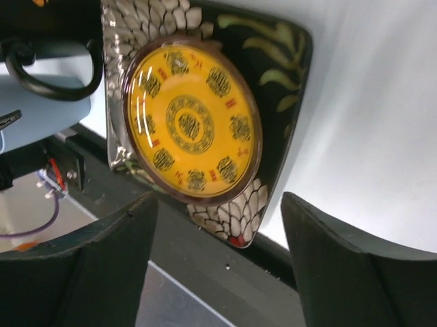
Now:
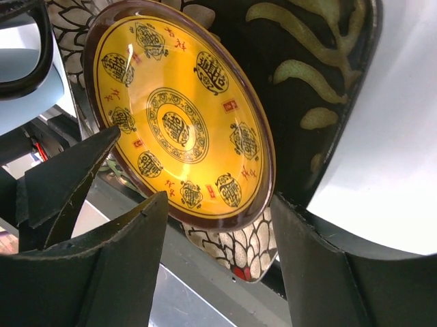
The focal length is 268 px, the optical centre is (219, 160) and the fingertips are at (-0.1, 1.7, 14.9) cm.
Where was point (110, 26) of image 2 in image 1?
[148, 55]
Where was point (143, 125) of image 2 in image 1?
[161, 126]
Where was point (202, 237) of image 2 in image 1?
[204, 217]
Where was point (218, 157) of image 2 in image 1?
[220, 145]
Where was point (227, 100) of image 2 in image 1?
[228, 100]
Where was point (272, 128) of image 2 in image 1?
[261, 114]
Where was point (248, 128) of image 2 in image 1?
[243, 117]
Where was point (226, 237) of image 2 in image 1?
[223, 214]
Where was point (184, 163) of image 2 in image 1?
[192, 155]
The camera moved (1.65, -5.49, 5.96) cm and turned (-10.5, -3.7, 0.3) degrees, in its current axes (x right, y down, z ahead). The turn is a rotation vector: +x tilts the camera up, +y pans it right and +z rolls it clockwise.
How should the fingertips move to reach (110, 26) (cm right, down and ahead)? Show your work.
Match in image 1: (148, 55)
Lens distortion: small
With the camera's turn undone = (148, 55) rotated by (10.5, 3.7, -0.3) degrees = (160, -4)
Parallax in x = 160 - 110 = 50 px
Pixels from centre = 160 - 219 = -59 px
Depth = (focal length · move right - pixels from centre · move ahead) / parallax = (268 · 1.65 - (-59) · 5.96) / 50 = (442.2 - (-351.64)) / 50 = 793.84 / 50 = 15.9 cm
Right of the camera = (x - centre x) · depth / focal length = (110 - 219) · 15.9 / 268 = -6.5 cm
Down from the camera = (y - centre y) · depth / focal length = (26 - 160) · 15.9 / 268 = -7.9 cm
Offset = (right, down, depth) - fingertips = (-6.5, -7.9, 15.9) - (-0.1, 1.7, 14.9) = (-6.4, -9.6, 1.0) cm
If I closed now, would that point be between the fingertips? no
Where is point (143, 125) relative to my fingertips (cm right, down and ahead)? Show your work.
Match in image 1: (161, 126)
Lens distortion: small
With the camera's turn undone = (161, 126) rotated by (10.5, 3.7, -0.3) degrees = (177, 75)
Parallax in y = 75 - 125 = -50 px
Pixels from centre = 75 - 160 = -85 px
Depth = (focal length · move down - pixels from centre · move ahead) / parallax = (268 · (-5.49) - (-85) · 5.96) / (-50) = (-1471.32 - (-506.6)) / (-50) = -964.72 / (-50) = 19.3 cm
Right of the camera = (x - centre x) · depth / focal length = (143 - 219) · 19.3 / 268 = -5.5 cm
Down from the camera = (y - centre y) · depth / focal length = (125 - 160) · 19.3 / 268 = -2.5 cm
Offset = (right, down, depth) - fingertips = (-5.5, -2.5, 19.3) - (-0.1, 1.7, 14.9) = (-5.4, -4.2, 4.4) cm
If I closed now, would that point be between the fingertips? no
